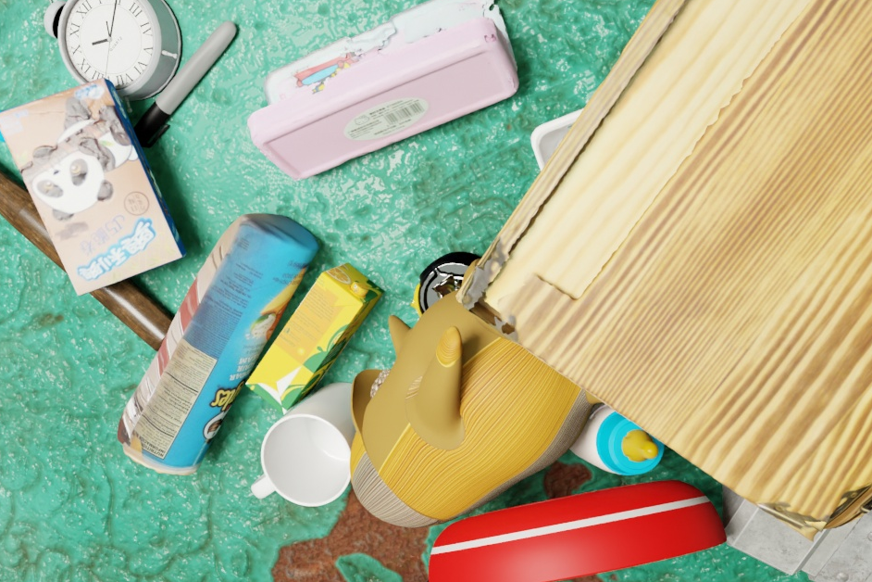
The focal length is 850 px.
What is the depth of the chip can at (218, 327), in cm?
70.1
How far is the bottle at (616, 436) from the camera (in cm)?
60.8
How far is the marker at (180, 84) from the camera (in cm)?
70.0
